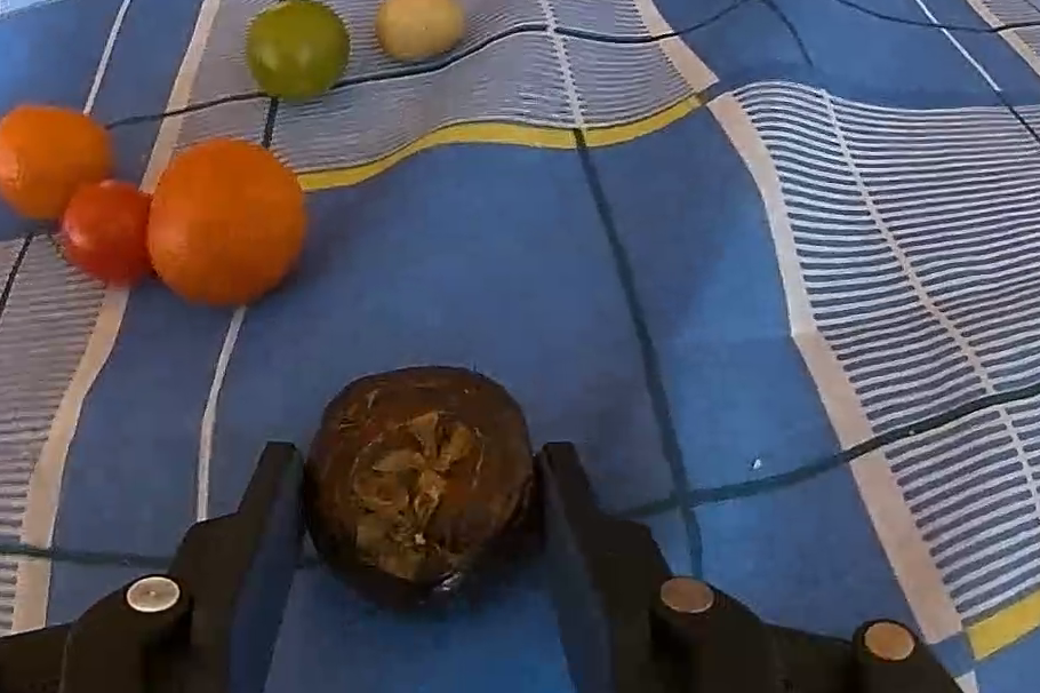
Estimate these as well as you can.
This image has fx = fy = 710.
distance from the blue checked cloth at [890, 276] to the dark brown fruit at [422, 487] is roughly 12.4cm
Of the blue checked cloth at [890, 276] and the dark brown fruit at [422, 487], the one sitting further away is the blue checked cloth.
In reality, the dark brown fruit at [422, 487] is 3.6cm wide.
